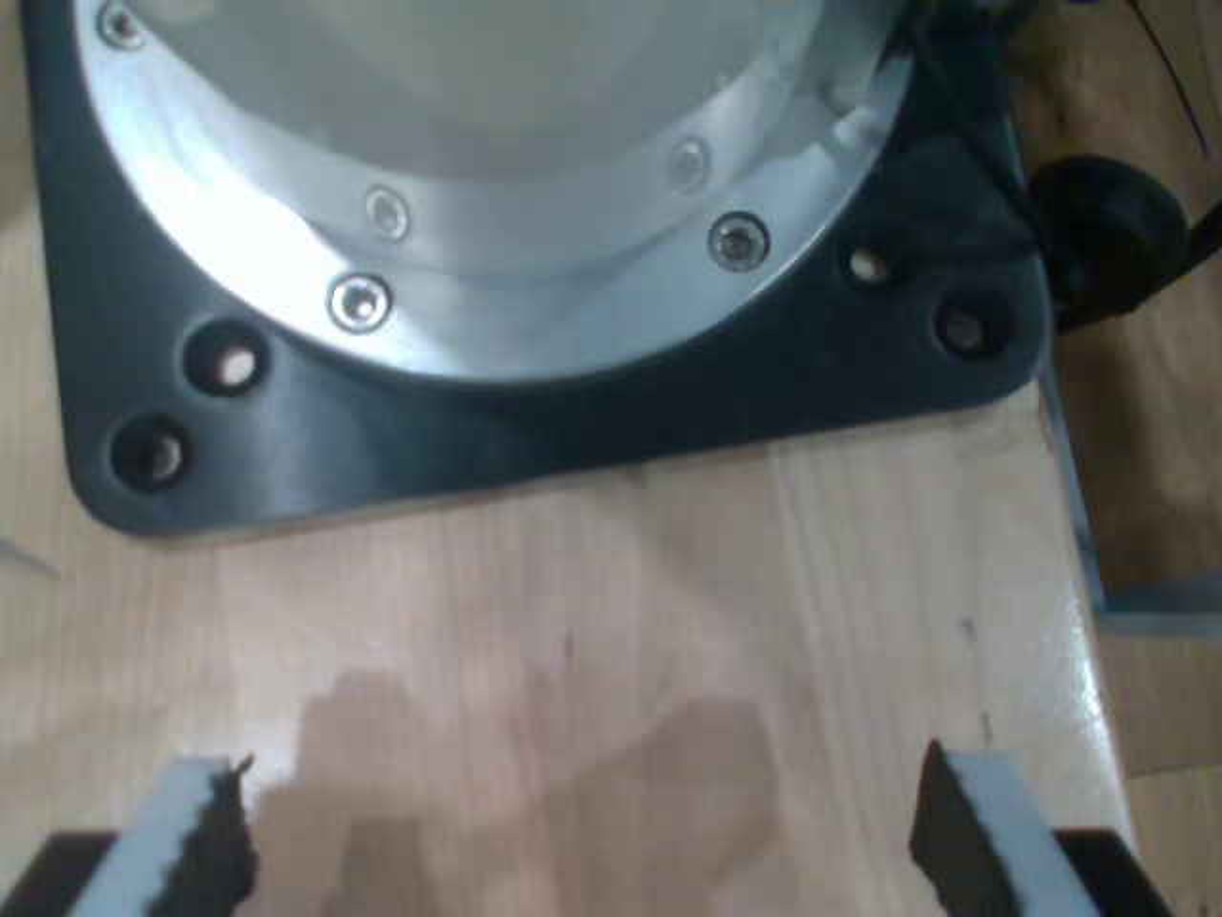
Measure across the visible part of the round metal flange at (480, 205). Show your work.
Physical size ≈ 9.8 cm
Endpoints: (129, 180), (824, 231)
Size in pixels = sqrt((824 - 129)^2 + (231 - 180)^2) = 697 px
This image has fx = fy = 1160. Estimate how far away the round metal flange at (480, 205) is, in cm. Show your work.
Depth = focal length * physical size / size in pixels = 1160 * 9.8 / 697 = 16.3 cm
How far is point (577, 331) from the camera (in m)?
0.163
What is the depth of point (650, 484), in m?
0.176
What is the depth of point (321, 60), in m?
0.120
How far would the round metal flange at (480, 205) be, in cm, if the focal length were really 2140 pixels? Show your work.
Depth = focal length * physical size / size in pixels = 2140 * 9.8 / 697 = 30.1 cm
